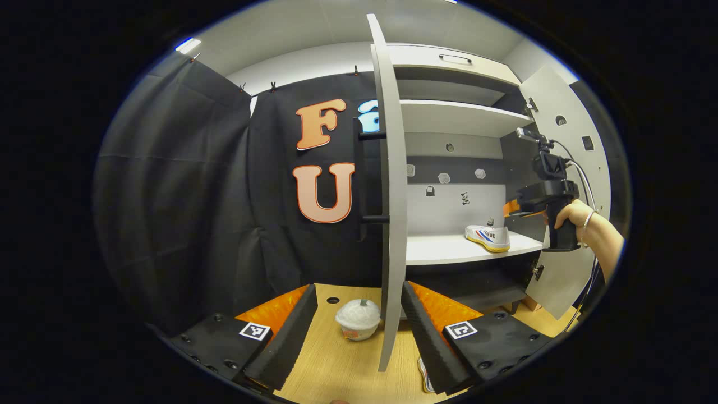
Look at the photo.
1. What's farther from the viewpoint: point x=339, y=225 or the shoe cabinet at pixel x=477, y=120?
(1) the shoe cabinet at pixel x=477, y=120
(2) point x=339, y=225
2
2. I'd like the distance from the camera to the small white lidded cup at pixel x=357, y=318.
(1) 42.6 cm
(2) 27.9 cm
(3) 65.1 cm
1
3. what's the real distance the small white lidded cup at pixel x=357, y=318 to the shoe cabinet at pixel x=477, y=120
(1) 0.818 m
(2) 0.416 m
1
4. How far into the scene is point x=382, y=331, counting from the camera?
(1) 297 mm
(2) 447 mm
2
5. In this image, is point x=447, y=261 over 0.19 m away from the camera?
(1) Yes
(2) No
1
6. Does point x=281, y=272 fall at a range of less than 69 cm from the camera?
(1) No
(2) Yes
1
